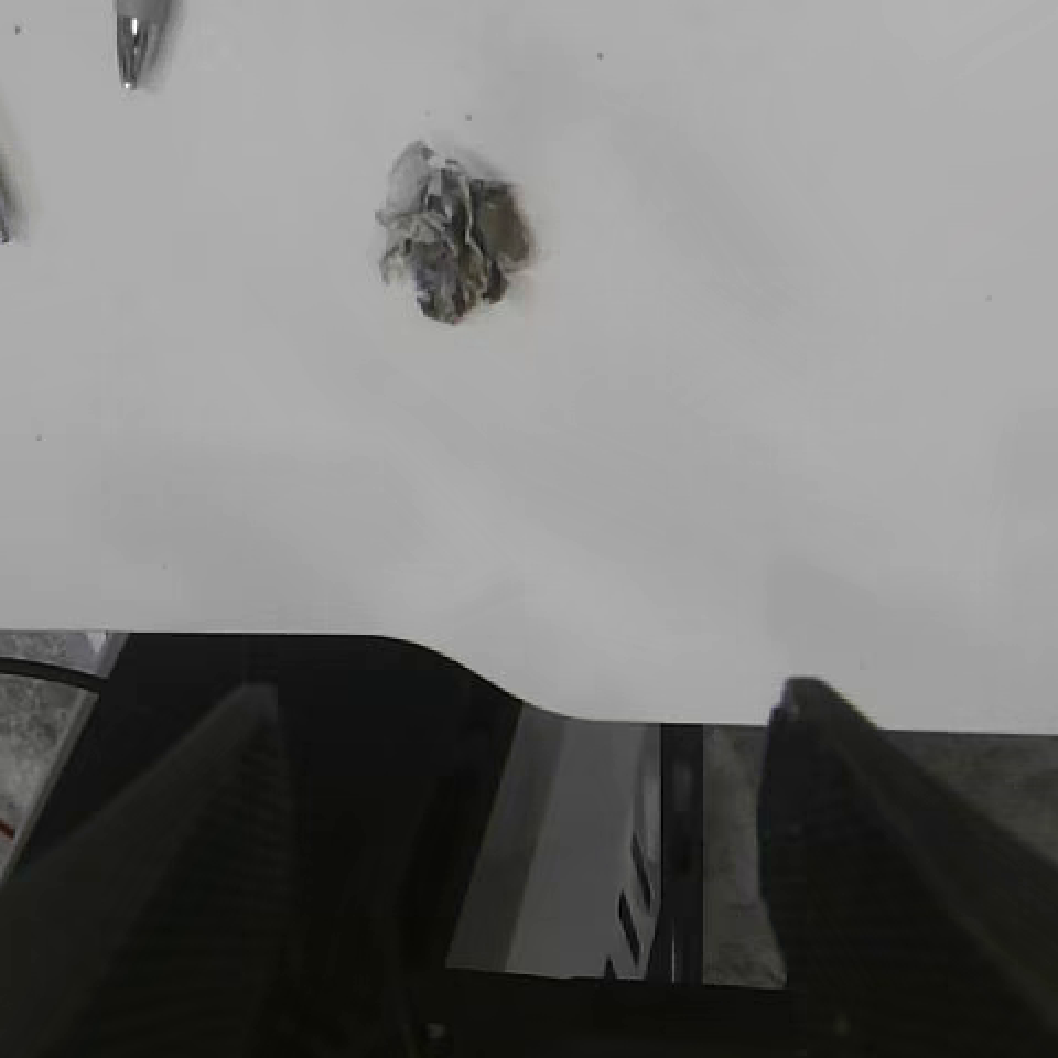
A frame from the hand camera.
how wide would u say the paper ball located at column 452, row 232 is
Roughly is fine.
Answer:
4 centimeters
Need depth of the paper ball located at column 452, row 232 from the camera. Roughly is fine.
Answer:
25 centimeters
